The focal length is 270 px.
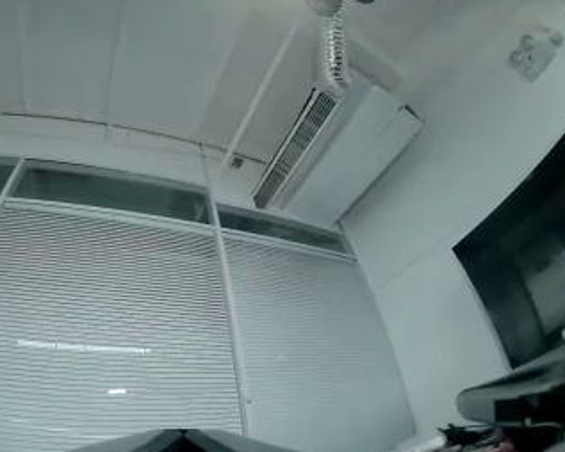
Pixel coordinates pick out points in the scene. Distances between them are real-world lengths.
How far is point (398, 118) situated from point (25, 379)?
246.5 centimetres

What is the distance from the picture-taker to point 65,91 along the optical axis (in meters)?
1.58

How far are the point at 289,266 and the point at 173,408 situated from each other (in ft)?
3.89

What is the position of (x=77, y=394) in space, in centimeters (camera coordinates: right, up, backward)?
(-70.8, -59.5, -64.1)

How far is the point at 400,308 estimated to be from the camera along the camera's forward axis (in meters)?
1.97

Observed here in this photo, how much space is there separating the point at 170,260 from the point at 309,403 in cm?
104.5

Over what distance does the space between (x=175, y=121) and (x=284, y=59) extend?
38.24 inches

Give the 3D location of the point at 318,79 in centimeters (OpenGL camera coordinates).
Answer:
(24.0, 84.9, -161.7)

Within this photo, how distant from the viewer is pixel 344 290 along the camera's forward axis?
6.563ft

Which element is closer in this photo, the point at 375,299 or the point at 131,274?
the point at 131,274

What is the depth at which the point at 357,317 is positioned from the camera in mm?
1884

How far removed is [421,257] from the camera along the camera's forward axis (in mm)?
1955

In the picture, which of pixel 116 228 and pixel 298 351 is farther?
pixel 298 351

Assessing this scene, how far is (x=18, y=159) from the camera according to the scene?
118.6cm

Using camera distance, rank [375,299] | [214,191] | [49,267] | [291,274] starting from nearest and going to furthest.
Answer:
[49,267] < [291,274] < [214,191] < [375,299]

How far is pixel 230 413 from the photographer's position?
961 mm

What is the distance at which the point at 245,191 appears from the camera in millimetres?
2167

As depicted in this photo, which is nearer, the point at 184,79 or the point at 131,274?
the point at 131,274

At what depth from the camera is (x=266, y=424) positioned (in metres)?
1.01

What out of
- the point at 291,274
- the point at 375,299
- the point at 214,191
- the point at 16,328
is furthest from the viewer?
the point at 375,299

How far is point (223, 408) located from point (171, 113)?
214.0 centimetres

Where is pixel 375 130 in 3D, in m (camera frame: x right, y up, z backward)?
(0.629, 0.638, -1.913)

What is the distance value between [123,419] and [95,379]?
193 mm
